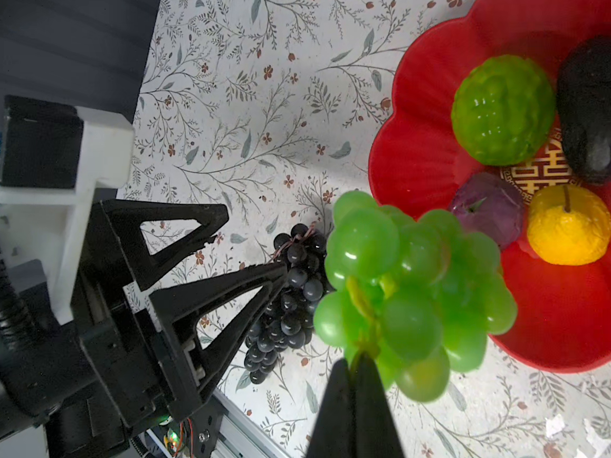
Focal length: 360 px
(1) If the green bumpy fruit at (503,105) were slid straight toward the avocado, would it move right or left across the image?
Solution: Right.
(2) If a tool must reach the green bumpy fruit at (503,105) from the side not facing the avocado, is that left or right, from the camera's view?
Solution: Left.
